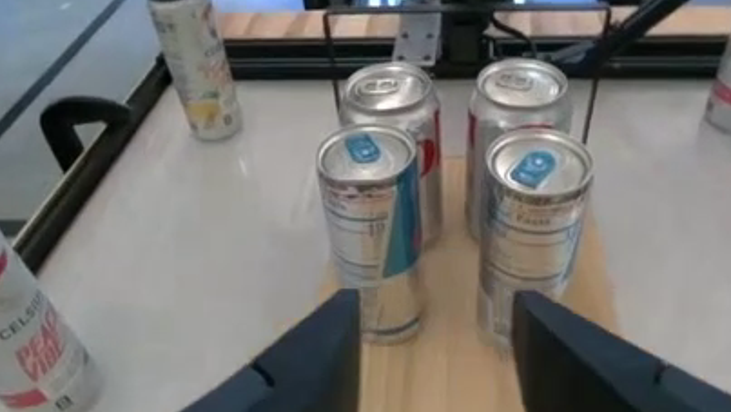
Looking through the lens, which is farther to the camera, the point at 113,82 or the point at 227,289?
the point at 113,82

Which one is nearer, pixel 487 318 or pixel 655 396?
pixel 655 396

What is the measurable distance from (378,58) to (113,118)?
1.016 ft

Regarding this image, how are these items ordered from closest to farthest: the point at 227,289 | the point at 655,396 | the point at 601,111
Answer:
the point at 655,396, the point at 227,289, the point at 601,111

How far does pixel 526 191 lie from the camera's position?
0.28 m

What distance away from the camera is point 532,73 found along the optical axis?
37.6cm

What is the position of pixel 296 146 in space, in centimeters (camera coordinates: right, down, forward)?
(-7.3, -6.4, 62.9)

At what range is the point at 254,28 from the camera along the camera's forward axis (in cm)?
79.3

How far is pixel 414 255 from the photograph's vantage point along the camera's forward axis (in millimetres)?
331

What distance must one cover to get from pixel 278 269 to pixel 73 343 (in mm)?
167

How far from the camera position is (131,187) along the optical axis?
0.59 metres

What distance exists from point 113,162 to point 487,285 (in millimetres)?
453

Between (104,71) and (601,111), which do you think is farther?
(104,71)

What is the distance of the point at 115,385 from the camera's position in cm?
42.6

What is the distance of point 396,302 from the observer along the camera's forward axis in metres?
0.35

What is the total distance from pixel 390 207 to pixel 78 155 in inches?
18.63

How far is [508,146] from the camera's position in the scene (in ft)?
0.99

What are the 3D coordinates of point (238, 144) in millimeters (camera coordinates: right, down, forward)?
(-136, -66, 639)

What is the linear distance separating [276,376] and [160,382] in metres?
0.40

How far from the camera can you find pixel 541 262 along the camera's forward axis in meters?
0.30

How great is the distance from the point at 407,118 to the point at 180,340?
24.7 cm

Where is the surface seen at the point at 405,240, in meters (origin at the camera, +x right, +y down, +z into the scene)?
(0.022, 0.019, 0.317)

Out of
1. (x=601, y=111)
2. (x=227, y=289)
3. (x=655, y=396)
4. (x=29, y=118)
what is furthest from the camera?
(x=29, y=118)
